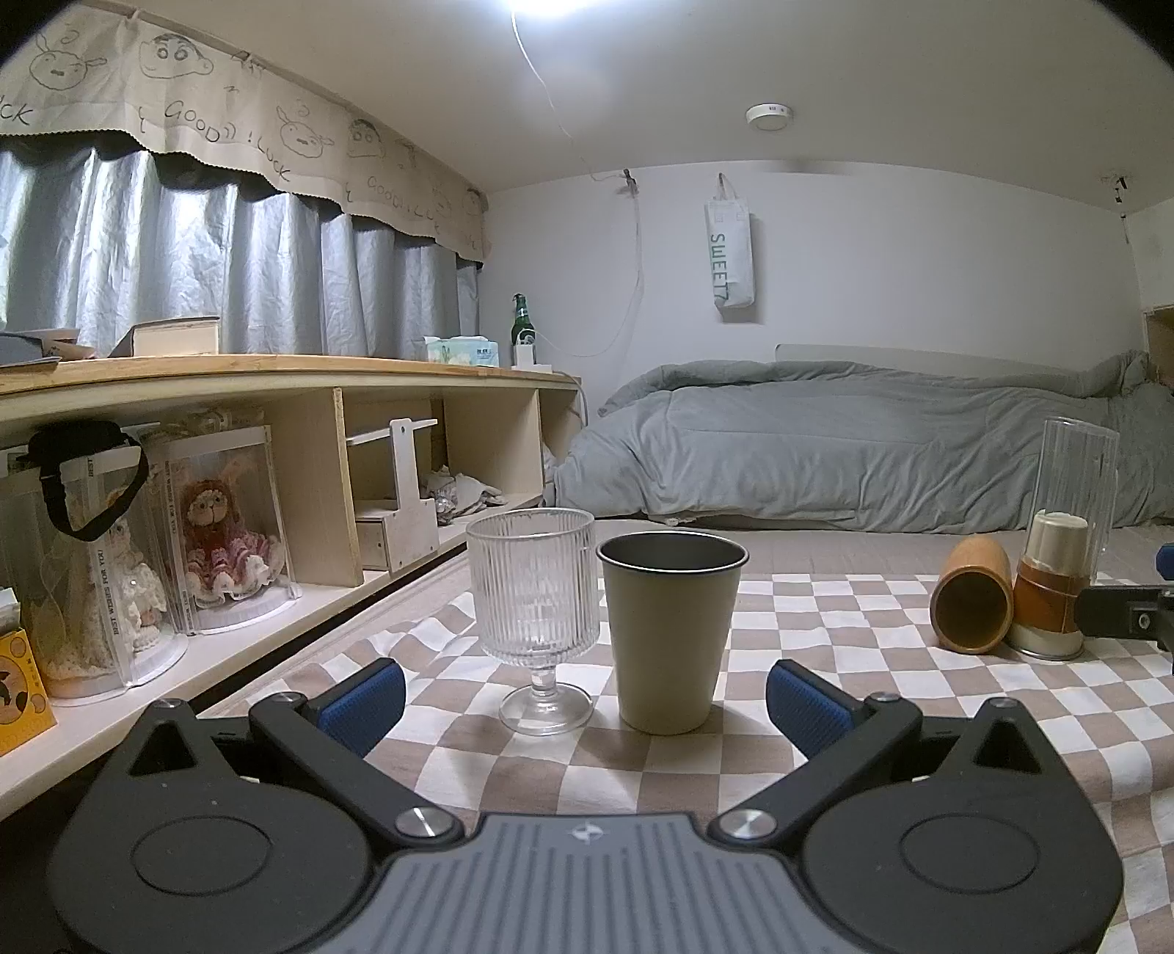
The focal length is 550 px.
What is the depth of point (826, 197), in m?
1.23
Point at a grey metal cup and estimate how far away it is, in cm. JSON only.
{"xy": [670, 584], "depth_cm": 26.9}
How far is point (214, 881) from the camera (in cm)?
4.1
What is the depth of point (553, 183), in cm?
143.6
